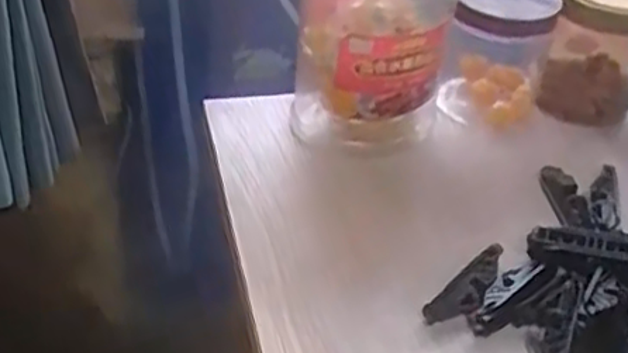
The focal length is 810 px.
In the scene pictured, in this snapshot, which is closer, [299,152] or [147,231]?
[299,152]

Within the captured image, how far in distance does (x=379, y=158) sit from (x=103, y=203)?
83.6 centimetres

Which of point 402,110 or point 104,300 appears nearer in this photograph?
point 402,110

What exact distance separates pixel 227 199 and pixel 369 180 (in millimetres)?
103

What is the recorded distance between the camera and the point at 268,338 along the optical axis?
480 mm

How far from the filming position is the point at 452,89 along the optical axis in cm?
71.4

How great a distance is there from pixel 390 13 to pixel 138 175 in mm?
774

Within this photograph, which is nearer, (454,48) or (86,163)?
(454,48)

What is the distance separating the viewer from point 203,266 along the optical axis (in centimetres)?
145.9

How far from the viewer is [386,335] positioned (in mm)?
491

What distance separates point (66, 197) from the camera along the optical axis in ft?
4.391

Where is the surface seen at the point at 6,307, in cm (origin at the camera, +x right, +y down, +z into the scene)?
(-55.8, 23.7, 147.0)

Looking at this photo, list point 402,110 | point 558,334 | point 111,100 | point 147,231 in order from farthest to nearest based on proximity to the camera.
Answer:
1. point 147,231
2. point 111,100
3. point 402,110
4. point 558,334

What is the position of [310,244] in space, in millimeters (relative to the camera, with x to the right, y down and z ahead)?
(-3, 46, 555)

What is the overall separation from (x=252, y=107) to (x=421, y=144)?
139 mm

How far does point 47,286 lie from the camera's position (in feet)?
4.815

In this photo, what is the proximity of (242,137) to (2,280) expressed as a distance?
99.6 cm

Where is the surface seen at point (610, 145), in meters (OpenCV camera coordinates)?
(0.240, -0.025, 0.666)

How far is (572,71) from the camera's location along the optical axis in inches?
27.89

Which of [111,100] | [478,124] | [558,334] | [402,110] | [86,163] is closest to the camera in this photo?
[558,334]

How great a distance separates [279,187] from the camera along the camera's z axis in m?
0.594

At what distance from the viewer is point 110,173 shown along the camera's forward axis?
4.161 ft

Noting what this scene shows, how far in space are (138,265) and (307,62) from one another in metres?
0.897
